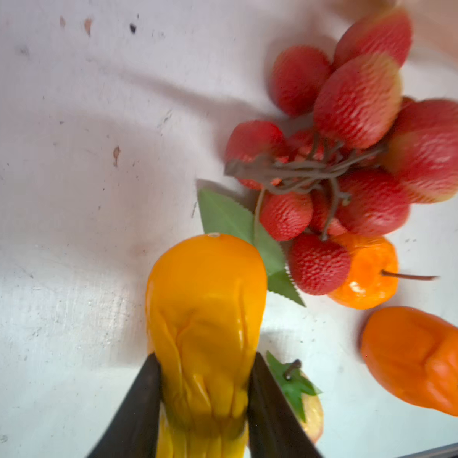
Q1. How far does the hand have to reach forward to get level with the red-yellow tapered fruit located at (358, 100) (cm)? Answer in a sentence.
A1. Projected onto the approach axis, the distance from the fingertips to the red-yellow tapered fruit located at (358, 100) comes to 6.5 centimeters.

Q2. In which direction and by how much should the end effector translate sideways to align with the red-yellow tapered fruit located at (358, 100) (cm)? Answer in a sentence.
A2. The lateral offset of the red-yellow tapered fruit located at (358, 100) from the gripper fingertips is 7.4 centimeters right.

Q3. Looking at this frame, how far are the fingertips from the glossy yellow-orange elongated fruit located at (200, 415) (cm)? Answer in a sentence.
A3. The distance from the fingertips to the glossy yellow-orange elongated fruit located at (200, 415) is 1.8 centimeters.

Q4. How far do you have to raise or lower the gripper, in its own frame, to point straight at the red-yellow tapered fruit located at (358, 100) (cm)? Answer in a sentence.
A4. For the arm to point straight at the red-yellow tapered fruit located at (358, 100), its up/down shift in gripper coordinates is 8.3 centimeters up.

